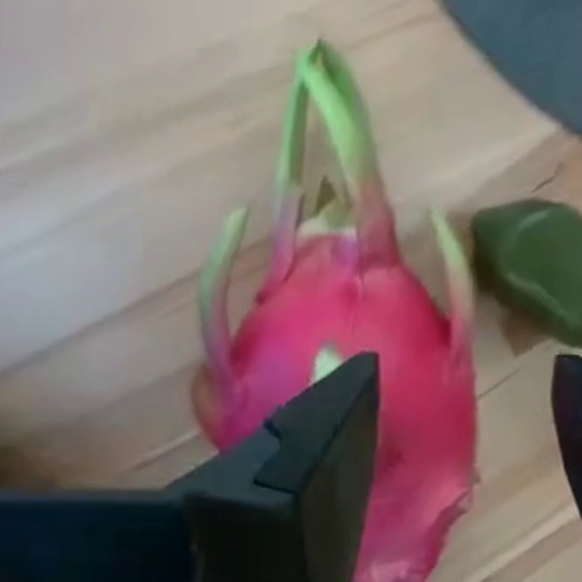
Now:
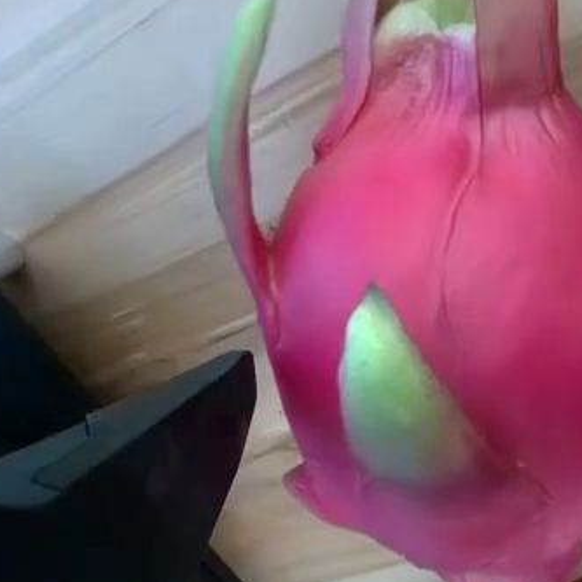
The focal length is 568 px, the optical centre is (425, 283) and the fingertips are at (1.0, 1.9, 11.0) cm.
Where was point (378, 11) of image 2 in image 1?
[296, 222]
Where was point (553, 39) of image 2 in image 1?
[393, 237]
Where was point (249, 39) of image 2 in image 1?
[233, 234]
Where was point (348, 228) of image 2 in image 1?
[296, 333]
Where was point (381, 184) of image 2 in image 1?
[313, 308]
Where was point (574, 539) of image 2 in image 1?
[436, 512]
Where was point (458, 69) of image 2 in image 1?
[347, 249]
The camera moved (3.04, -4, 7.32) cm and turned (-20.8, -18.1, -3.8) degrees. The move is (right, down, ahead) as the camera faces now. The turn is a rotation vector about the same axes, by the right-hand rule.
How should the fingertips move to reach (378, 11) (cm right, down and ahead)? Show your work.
Same point in image 1: (296, 222)
Lens distortion: small
Corrected for the turn = (296, 222) rotated by (20.8, 18.1, 3.8) degrees = (488, -7)
Shift in x = 488 - 378 = 110 px
Pixels from centre = 488 - 425 = 63 px
Depth = (focal length * move right - pixels from centre * move ahead) / shift = (568 * 3.04 - 63 * 7.32) / 110 = (1726.72 - 461.16) / 110 = 1265.56 / 110 = 11.5 cm
Right of the camera = (x - centre x) * depth / focal length = (378 - 425) * 11.5 / 568 = -1.0 cm
Down from the camera = (y - centre y) * depth / focal length = (11 - 283) * 11.5 / 568 = -5.5 cm
Offset = (right, down, depth) - fingertips = (-1.0, -5.5, 11.5) - (1.0, 1.9, 11.0) = (-2.0, -7.4, 0.5) cm
Between the fingers? no
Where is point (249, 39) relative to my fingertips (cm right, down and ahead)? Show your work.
Same point in image 1: (233, 234)
Lens distortion: small
Corrected for the turn = (233, 234) rotated by (20.8, 18.1, 3.8) degrees = (422, 9)
Shift in x = 422 - 249 = 173 px
Pixels from centre = 422 - 425 = -3 px
Depth = (focal length * move right - pixels from centre * move ahead) / shift = (568 * 3.04 - (-3) * 7.32) / 173 = (1726.72 - (-21.96)) / 173 = 1748.68 / 173 = 10.1 cm
Right of the camera = (x - centre x) * depth / focal length = (249 - 425) * 10.1 / 568 = -3.1 cm
Down from the camera = (y - centre y) * depth / focal length = (39 - 283) * 10.1 / 568 = -4.3 cm
Offset = (right, down, depth) - fingertips = (-3.1, -4.3, 10.1) - (1.0, 1.9, 11.0) = (-4.1, -6.2, -0.9) cm
Between the fingers? no
